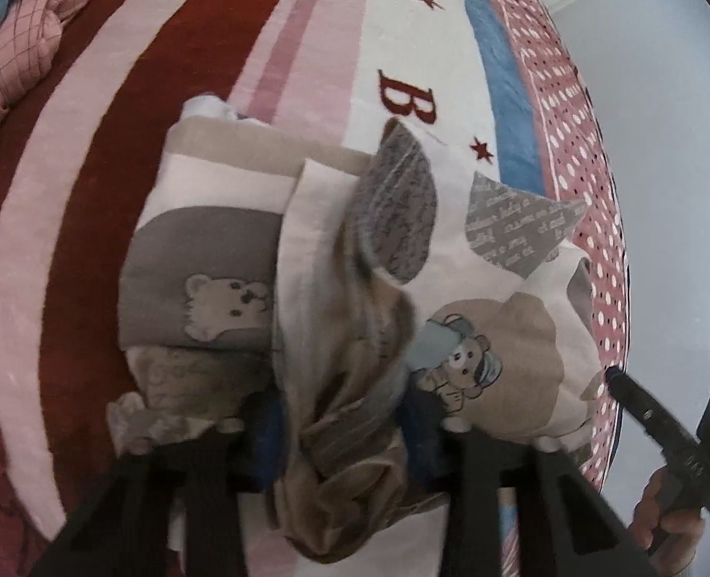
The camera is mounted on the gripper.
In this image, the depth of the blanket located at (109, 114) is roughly 114 millimeters.
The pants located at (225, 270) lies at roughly 114 millimeters from the camera.
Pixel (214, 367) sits 105 millimeters from the camera.
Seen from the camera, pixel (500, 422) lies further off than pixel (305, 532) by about 53 millimeters.
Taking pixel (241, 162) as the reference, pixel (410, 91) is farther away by 84 millimeters.
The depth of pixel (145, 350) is 97 millimeters.
